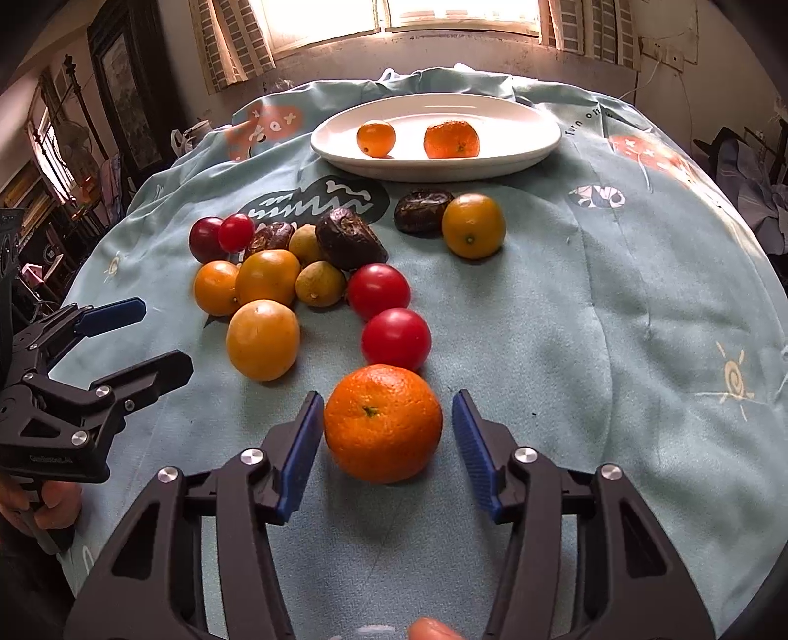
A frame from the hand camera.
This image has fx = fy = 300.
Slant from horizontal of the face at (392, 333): 16 deg
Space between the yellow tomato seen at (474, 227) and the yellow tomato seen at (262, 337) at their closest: 0.088 m
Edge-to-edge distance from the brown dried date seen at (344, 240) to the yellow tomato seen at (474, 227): 0.033 m
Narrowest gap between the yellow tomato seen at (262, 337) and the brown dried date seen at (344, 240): 0.035 m
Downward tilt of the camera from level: 54 deg
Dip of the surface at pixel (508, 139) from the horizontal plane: 4 deg
